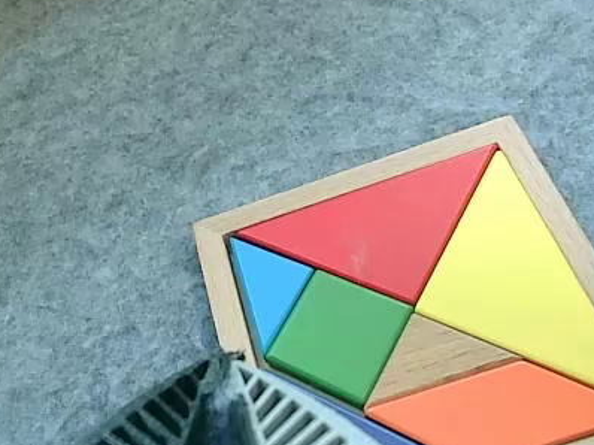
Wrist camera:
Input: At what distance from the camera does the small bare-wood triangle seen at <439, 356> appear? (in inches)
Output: 7.9 inches
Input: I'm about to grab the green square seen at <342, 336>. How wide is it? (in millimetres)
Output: 34 millimetres
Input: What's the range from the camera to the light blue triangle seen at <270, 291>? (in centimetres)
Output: 22.5 centimetres
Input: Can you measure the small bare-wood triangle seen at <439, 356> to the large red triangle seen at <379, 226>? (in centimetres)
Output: 5.0 centimetres
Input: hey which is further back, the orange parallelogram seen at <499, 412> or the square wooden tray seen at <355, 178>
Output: the square wooden tray
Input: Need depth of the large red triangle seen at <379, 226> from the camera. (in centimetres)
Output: 22.7 centimetres
